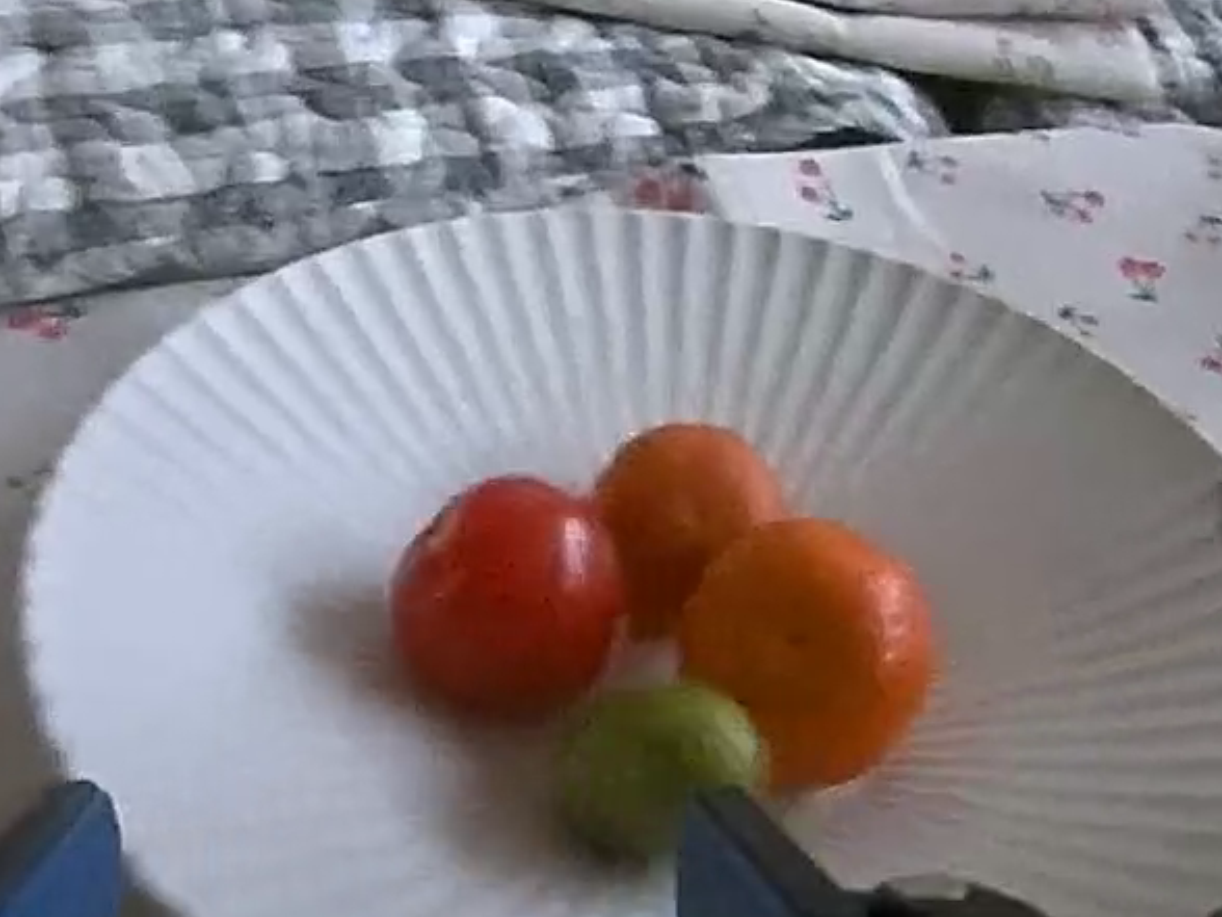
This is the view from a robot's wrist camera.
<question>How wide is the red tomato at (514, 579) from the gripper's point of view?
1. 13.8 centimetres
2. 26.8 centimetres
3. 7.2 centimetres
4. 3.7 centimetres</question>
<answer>4</answer>
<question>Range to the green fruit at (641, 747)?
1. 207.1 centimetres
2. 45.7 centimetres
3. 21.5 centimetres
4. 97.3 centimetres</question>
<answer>3</answer>
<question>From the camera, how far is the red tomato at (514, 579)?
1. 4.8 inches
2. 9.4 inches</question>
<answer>2</answer>
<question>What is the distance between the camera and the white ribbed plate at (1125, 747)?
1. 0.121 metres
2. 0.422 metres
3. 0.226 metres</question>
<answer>3</answer>
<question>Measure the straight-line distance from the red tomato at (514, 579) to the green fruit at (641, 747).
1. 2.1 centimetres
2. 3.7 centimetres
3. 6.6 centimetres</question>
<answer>2</answer>
